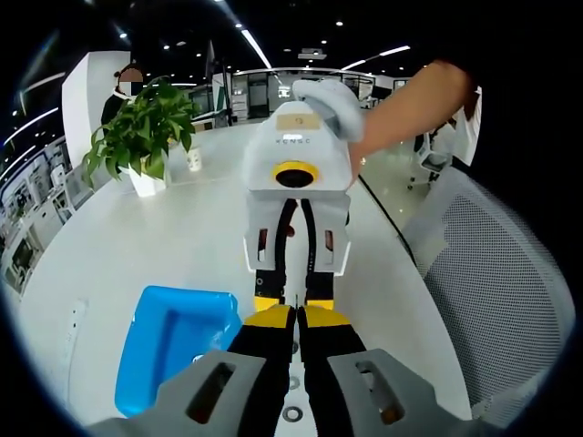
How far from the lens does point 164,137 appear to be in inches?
15.37

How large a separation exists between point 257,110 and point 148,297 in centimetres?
624.0

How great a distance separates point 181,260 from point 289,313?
0.824 ft

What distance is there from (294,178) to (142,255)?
0.343 m

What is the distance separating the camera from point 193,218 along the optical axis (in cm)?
37.0

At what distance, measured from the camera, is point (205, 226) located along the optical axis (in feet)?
1.138

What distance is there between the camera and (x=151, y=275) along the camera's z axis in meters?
0.241

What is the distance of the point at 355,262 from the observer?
27.1cm

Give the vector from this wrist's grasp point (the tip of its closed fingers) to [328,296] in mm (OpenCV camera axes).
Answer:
(22, 1, 24)

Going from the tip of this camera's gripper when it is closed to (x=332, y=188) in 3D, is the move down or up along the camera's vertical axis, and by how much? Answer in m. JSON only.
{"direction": "up", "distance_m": 0.080}

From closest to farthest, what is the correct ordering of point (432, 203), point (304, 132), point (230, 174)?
point (304, 132), point (432, 203), point (230, 174)

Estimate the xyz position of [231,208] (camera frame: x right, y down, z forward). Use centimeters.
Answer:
(-13.5, -2.2, 39.3)

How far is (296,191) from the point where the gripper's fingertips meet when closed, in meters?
0.084

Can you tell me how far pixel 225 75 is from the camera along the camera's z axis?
1.352 m

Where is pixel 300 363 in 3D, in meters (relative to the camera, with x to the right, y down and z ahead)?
(0.005, 0.149, 0.157)

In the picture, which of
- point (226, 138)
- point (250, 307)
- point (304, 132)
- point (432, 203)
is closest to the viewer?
point (304, 132)

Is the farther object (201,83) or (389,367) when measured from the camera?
(201,83)

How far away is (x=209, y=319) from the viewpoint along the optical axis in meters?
0.193

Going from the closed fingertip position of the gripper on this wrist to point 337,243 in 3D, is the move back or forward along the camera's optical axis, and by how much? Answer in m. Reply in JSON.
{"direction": "forward", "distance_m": 0.033}

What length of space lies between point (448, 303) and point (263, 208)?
291mm

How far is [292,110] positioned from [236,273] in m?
0.226

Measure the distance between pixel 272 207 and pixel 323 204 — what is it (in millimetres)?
42

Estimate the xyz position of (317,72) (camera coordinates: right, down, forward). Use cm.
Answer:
(67.1, -443.9, 455.6)

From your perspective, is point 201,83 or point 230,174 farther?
point 201,83

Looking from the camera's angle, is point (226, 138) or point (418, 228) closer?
point (418, 228)

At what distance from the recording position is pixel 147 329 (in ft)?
0.468

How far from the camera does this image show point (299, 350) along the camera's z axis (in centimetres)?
17.0
